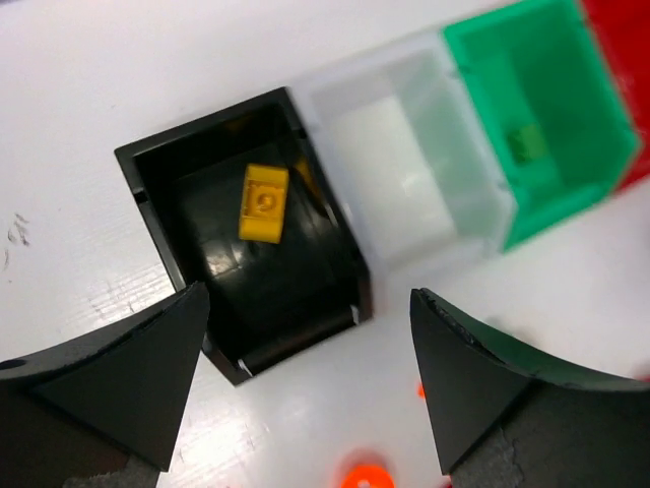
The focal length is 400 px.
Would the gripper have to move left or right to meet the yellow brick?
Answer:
left
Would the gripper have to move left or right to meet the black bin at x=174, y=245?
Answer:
left
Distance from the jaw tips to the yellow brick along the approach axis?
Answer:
roughly 0.146 m
